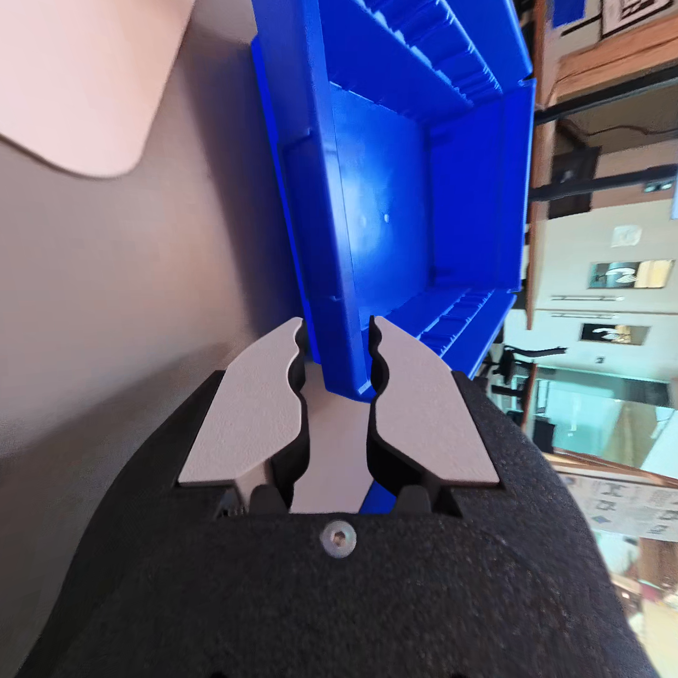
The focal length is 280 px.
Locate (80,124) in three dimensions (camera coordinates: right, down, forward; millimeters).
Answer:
(-92, -77, 101)

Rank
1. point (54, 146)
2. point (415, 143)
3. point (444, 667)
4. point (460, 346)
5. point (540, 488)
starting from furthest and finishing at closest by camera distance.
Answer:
point (415, 143)
point (460, 346)
point (54, 146)
point (540, 488)
point (444, 667)

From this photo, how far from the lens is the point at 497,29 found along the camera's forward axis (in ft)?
0.62

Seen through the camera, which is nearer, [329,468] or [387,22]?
[387,22]

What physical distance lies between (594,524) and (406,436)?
0.99 metres

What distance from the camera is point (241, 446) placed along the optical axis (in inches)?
2.74

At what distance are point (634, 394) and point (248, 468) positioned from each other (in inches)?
271.91

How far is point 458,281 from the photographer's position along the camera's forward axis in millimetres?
372

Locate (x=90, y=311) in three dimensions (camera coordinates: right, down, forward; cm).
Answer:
(-9.6, -1.0, 11.0)

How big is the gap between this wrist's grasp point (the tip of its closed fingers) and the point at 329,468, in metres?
0.16

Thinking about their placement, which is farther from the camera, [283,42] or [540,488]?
[283,42]

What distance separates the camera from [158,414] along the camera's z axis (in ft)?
0.43

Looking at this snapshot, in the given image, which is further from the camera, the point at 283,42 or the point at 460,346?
the point at 460,346

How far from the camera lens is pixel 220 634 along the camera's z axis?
0.130 feet

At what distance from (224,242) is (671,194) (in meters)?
5.24

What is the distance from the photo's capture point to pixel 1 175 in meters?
0.09

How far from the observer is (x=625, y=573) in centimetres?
447.2

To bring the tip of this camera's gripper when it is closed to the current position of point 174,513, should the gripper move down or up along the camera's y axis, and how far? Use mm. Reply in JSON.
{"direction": "down", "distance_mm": 43}

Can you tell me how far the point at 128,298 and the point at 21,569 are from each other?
103 mm

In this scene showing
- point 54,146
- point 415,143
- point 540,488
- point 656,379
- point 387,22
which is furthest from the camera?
point 656,379

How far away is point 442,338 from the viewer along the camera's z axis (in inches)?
9.25

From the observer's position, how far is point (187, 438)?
2.81 inches

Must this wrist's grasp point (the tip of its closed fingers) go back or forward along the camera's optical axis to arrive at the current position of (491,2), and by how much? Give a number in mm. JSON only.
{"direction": "forward", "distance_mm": 19}

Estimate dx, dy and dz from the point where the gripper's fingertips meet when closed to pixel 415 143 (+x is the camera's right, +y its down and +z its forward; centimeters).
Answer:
(8.1, -19.9, 15.8)

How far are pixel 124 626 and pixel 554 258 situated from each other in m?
5.53

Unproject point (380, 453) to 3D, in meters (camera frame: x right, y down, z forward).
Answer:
(0.010, 0.029, 0.071)

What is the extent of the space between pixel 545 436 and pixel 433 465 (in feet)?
17.04
